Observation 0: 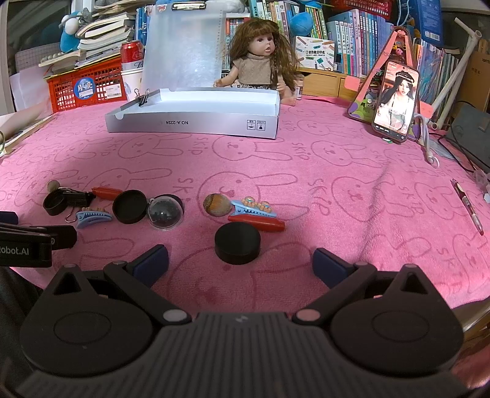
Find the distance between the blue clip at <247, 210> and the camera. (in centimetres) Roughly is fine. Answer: 19 cm
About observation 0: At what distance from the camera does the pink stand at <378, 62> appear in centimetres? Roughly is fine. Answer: 36 cm
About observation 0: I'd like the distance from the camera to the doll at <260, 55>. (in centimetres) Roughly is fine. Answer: 49 cm
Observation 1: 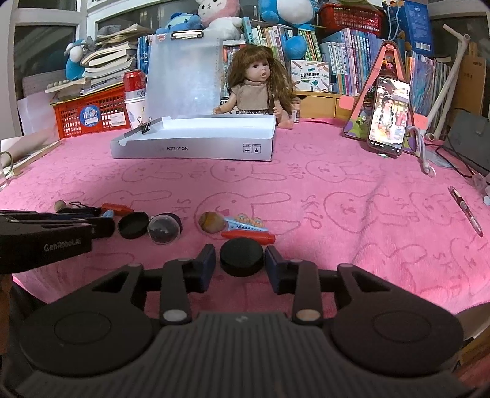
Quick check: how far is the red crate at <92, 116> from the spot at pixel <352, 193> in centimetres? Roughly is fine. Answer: 81 cm
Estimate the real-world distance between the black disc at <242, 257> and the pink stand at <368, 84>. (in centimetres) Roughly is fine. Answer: 47 cm
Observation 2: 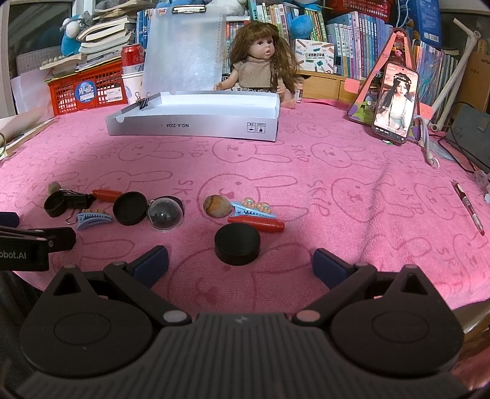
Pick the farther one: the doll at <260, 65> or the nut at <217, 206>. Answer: The doll
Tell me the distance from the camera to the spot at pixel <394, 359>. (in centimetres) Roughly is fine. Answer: 3 cm
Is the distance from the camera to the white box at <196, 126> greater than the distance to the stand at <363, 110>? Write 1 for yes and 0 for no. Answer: 0
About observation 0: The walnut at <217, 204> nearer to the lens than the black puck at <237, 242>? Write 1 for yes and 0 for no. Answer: 0
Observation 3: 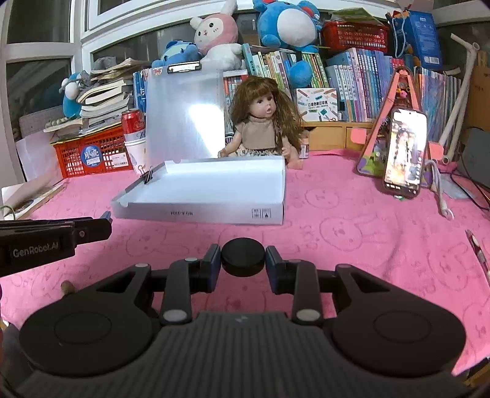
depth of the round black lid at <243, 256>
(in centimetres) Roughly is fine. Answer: 13 cm
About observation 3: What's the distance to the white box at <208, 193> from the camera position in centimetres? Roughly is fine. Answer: 43 cm
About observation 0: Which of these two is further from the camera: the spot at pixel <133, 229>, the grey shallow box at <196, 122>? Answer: The grey shallow box at <196, 122>
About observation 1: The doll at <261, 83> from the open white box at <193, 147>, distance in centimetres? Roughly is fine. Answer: 31 cm
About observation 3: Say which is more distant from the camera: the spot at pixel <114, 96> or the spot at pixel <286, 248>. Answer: The spot at pixel <114, 96>
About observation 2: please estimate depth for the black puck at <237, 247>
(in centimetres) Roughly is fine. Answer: 15 cm
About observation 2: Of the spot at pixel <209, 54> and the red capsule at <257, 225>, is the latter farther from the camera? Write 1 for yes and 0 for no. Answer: 0
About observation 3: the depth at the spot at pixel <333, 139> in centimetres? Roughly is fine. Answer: 60 cm
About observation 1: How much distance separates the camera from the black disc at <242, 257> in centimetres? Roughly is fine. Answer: 15 cm
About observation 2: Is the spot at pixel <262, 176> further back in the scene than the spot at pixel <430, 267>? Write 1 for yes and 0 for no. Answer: 1
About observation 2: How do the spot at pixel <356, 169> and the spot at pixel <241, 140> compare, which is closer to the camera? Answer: The spot at pixel <356, 169>
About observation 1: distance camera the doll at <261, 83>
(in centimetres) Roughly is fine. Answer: 54 cm
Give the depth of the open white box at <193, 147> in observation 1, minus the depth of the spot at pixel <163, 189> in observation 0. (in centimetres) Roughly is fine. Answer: 13 cm
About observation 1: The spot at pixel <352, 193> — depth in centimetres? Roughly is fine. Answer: 26 cm
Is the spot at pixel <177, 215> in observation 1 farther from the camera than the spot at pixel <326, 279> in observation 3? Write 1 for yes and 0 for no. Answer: 1
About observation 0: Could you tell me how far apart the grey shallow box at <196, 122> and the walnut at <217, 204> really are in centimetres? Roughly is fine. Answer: 19 cm
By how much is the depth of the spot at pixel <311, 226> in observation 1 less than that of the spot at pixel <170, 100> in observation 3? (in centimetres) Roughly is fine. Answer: 37 cm
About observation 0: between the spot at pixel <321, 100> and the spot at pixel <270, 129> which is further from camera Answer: The spot at pixel <321, 100>
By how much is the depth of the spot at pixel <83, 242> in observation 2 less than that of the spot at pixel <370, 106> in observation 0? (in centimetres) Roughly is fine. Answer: 27 cm
